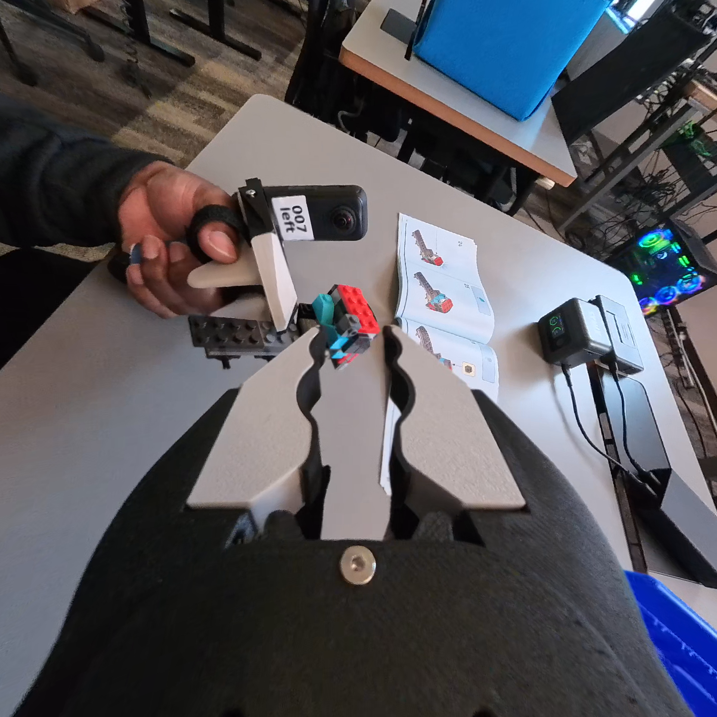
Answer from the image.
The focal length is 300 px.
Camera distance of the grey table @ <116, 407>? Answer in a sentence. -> I'd say 223 millimeters.
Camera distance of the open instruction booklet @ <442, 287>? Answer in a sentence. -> I'd say 378 millimeters.
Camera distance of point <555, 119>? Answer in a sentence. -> I'd say 1090 millimeters.
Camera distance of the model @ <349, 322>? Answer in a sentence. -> I'd say 158 millimeters.
